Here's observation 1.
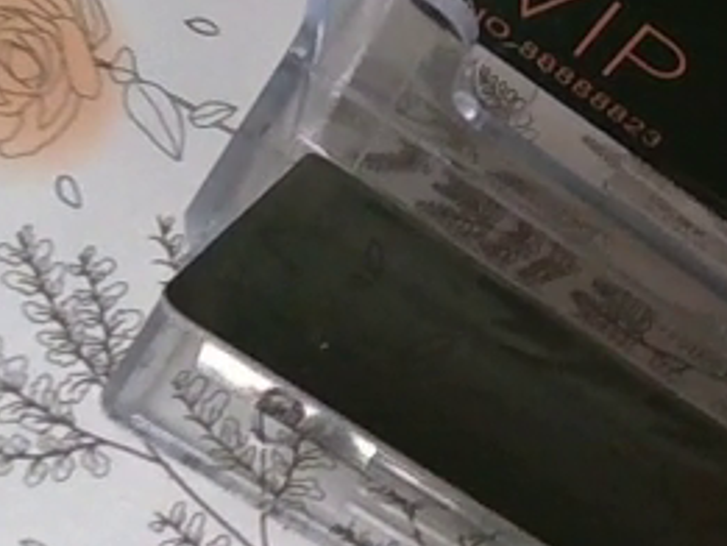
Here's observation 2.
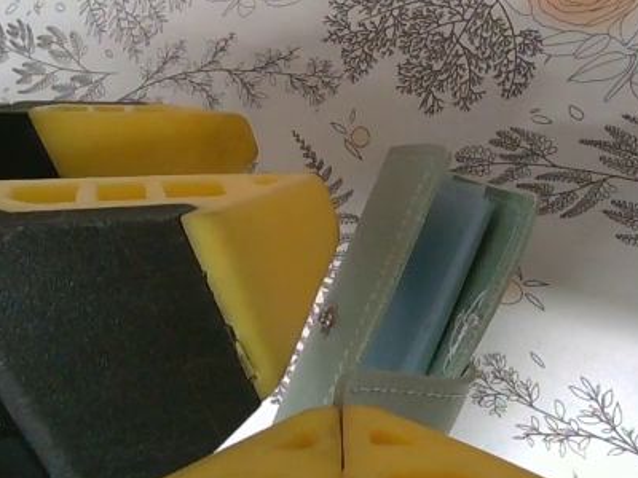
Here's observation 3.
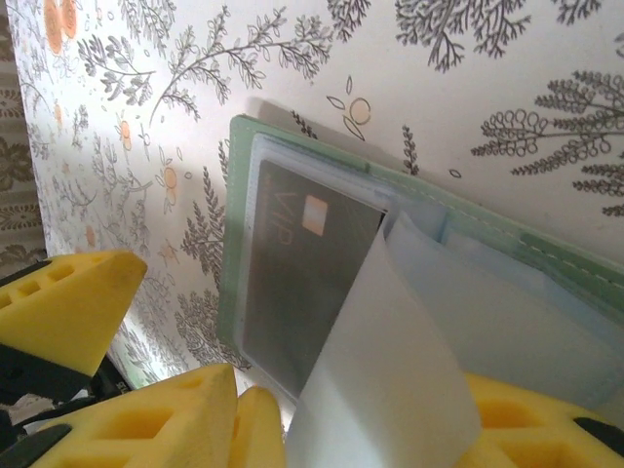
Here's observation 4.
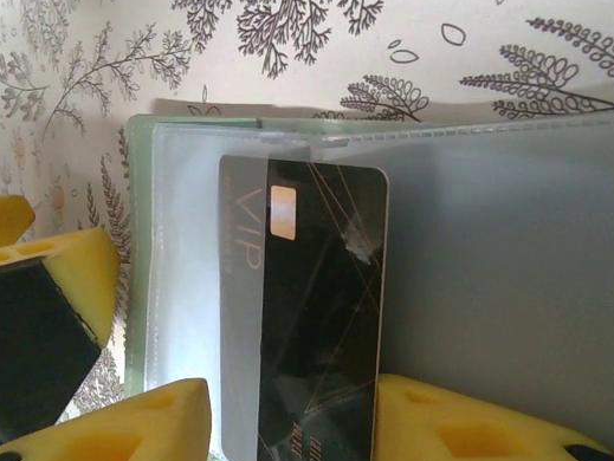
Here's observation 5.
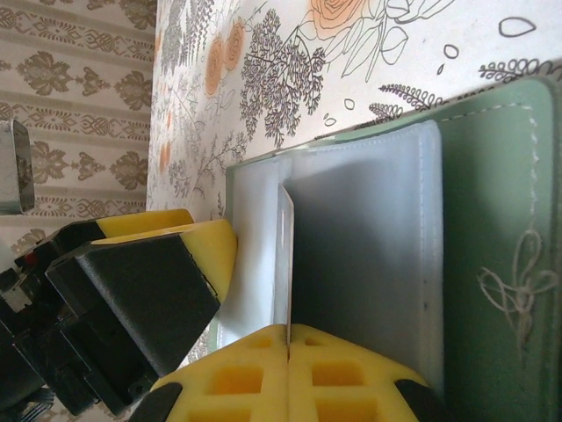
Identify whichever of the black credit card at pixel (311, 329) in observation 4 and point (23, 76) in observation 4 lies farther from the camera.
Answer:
point (23, 76) in observation 4
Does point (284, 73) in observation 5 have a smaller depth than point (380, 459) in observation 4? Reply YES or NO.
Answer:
NO
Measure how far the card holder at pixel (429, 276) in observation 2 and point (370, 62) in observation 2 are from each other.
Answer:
0.107 m
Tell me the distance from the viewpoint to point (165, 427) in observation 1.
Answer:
0.160 m
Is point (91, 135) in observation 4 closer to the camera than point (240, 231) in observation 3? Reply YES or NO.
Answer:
NO
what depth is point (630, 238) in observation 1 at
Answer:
0.163 m
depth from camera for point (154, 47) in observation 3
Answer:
0.184 m
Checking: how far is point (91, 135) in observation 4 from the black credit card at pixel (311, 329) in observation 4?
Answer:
0.138 m
